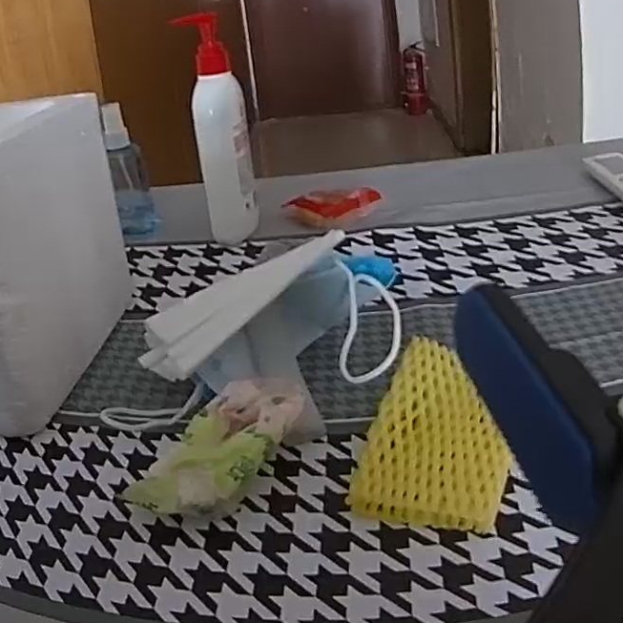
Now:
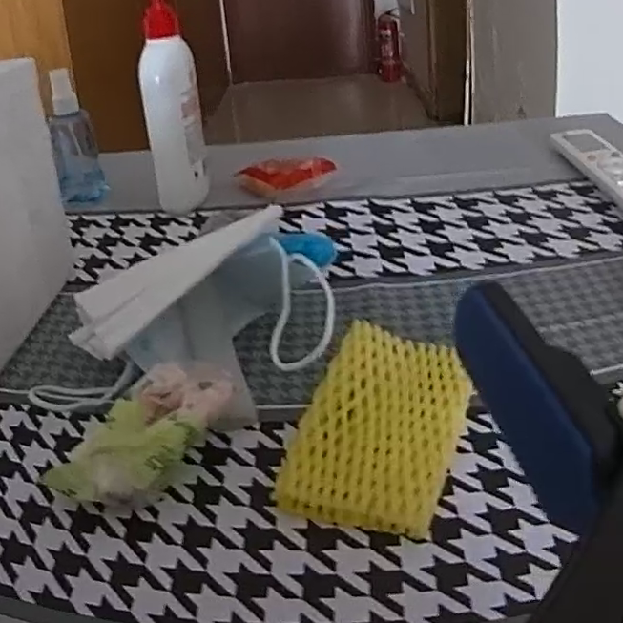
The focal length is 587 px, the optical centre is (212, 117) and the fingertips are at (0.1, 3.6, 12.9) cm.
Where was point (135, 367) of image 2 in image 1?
[206, 388]
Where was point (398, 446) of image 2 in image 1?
[462, 450]
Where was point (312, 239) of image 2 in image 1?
[373, 261]
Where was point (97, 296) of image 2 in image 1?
[167, 320]
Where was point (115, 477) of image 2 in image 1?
[199, 488]
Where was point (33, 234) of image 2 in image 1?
[98, 263]
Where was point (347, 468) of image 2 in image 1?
[416, 472]
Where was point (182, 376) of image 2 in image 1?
[256, 392]
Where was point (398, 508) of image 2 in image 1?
[466, 505]
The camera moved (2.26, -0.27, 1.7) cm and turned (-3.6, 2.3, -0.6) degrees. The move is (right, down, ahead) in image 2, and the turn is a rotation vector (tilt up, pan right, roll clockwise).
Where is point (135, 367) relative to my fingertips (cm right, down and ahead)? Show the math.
Match in image 1: (206, 388)
Lens distortion: too large to triangulate
Estimated depth ≈ 28.9 cm
Right of the camera ≈ -4.1 cm
Down from the camera ≈ 13.3 cm
From the fingertips = (right, down, depth) − fingertips = (-4.1, 13.3, 28.9) − (0.1, 3.6, 12.9) = (-4.2, 9.7, 16.0) cm
Would the fingertips close on that exact spot? no
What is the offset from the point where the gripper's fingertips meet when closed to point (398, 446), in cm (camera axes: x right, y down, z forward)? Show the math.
Match in image 1: (462, 450)
Lens distortion: too large to triangulate
Estimated depth ≈ 20.6 cm
Right of the camera ≈ 7.7 cm
Down from the camera ≈ 13.6 cm
From the fingertips = (right, down, depth) − fingertips = (7.7, 13.6, 20.6) − (0.1, 3.6, 12.9) = (7.6, 10.0, 7.7) cm
Would the fingertips close on that exact spot? no
